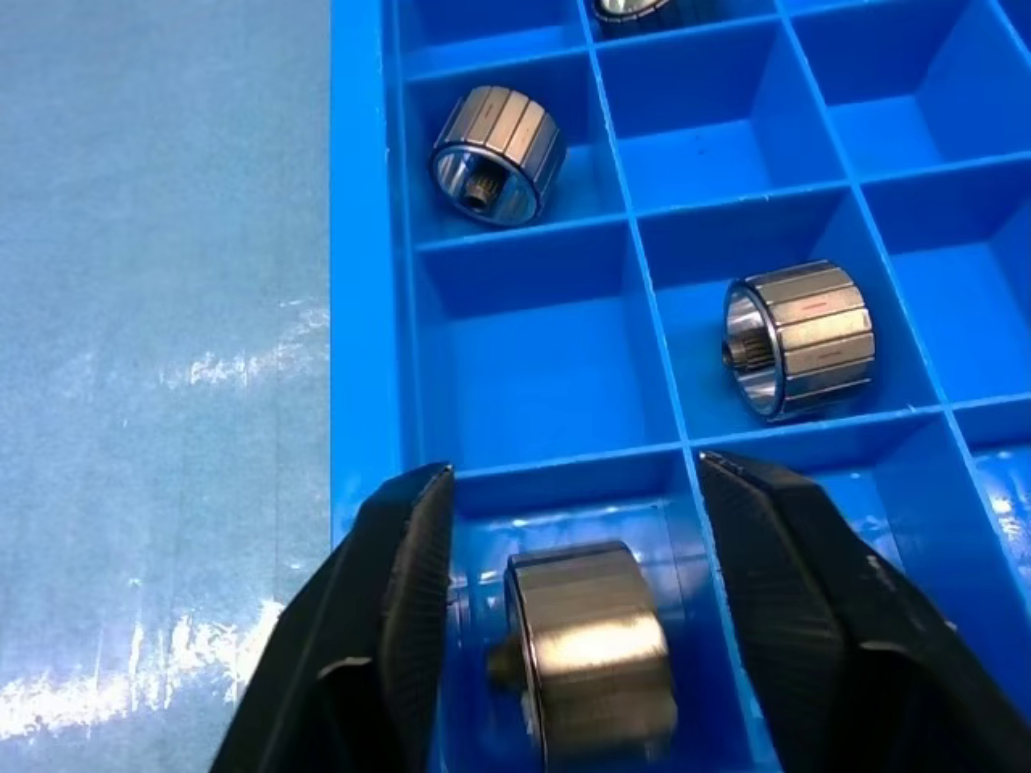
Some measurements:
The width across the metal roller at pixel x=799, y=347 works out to 3.3 centimetres.
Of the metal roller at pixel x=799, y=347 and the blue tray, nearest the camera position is the metal roller.
